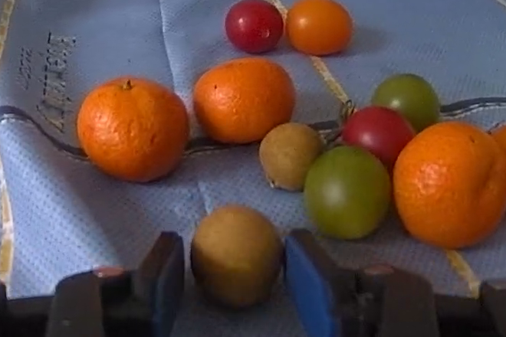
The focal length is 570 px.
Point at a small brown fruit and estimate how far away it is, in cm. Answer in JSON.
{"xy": [236, 253], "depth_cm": 13.9}
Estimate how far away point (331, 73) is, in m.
0.260
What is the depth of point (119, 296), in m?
0.101
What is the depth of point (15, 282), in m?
0.158
